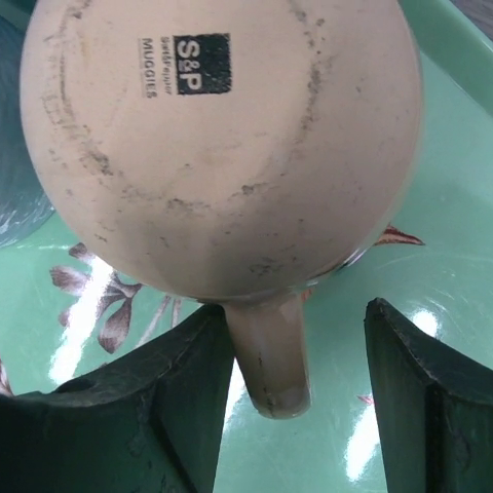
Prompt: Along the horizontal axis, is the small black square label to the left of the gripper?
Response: yep

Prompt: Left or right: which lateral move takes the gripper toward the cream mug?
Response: left

